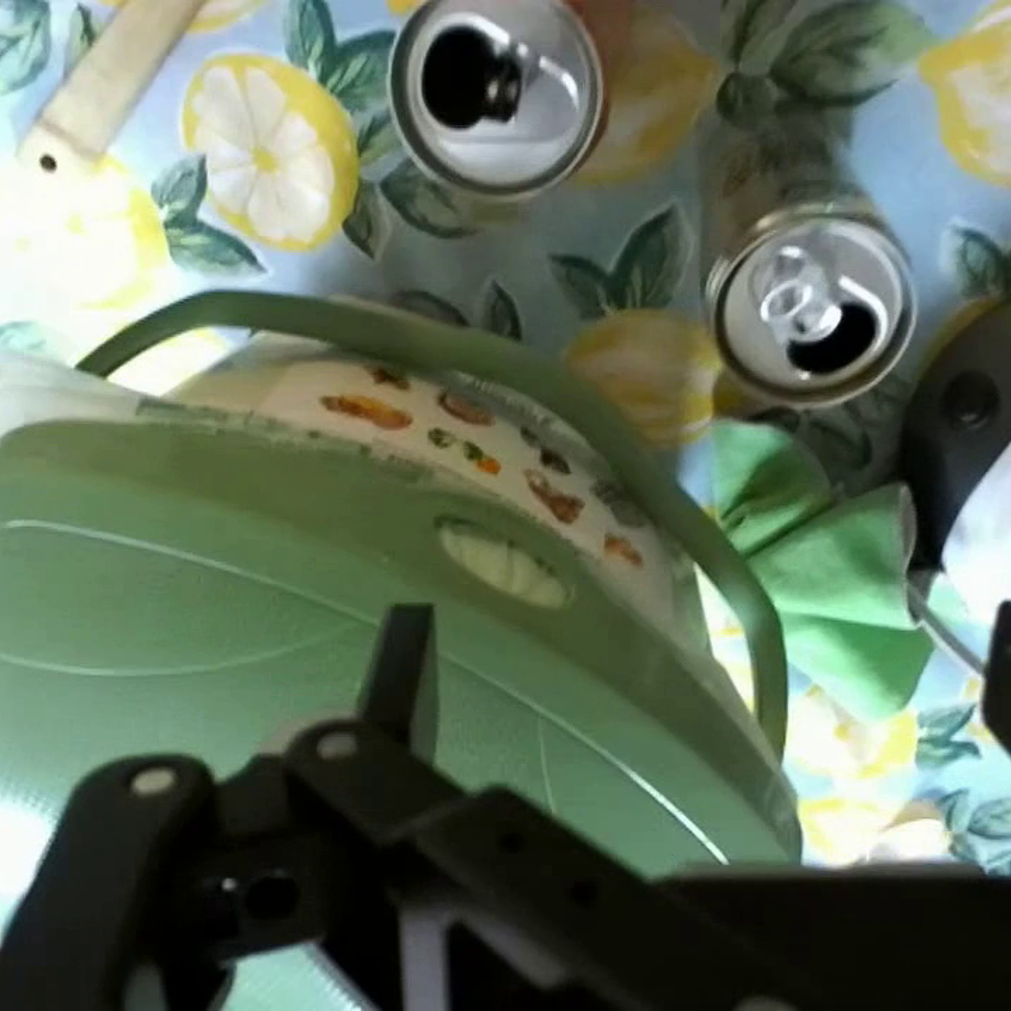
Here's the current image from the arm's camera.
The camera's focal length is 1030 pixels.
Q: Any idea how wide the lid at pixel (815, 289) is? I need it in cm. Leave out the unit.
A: 5.1
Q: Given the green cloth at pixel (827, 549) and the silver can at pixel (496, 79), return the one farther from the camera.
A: green cloth
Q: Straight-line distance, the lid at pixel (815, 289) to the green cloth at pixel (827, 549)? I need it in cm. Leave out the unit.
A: 19.3
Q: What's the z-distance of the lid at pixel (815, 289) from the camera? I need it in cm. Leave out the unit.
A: 27.0
